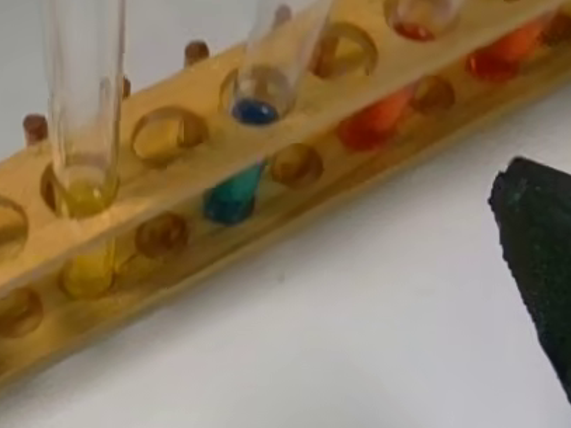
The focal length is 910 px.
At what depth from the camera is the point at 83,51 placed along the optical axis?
188 mm

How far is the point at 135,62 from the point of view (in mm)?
372

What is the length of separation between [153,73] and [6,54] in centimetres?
6.3

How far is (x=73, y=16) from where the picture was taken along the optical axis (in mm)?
178

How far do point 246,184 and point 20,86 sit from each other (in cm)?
11.4

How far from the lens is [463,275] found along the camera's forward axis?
0.348 m

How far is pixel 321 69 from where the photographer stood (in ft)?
0.930

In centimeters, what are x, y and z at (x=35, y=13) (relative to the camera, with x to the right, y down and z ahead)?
(-10.7, -8.7, 37.8)

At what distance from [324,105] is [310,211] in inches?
2.99

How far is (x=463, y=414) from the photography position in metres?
0.325

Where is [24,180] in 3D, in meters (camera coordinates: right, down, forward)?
(-0.073, -0.010, 0.246)

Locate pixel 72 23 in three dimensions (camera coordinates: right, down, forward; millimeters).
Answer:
(-43, -39, 180)

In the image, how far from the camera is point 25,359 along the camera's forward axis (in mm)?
300

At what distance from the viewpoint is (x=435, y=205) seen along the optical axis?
36.0 cm

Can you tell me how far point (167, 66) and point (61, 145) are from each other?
0.510ft

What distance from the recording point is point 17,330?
11.95 inches
